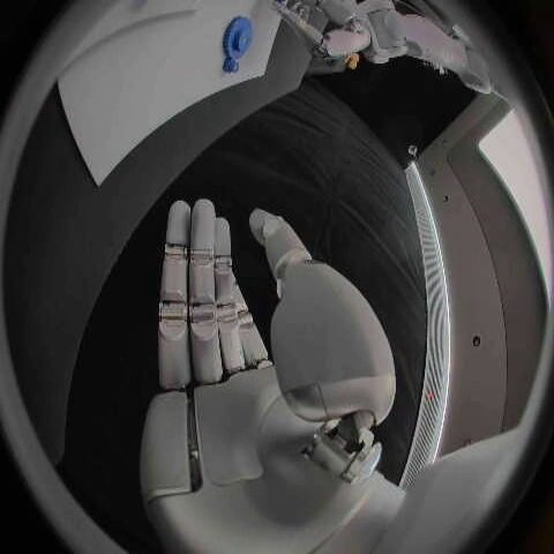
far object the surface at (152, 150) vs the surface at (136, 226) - the surface at (136, 226)
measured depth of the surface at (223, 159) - 278 mm
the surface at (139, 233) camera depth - 185 mm
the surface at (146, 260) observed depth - 183 mm
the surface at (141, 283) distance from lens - 175 mm
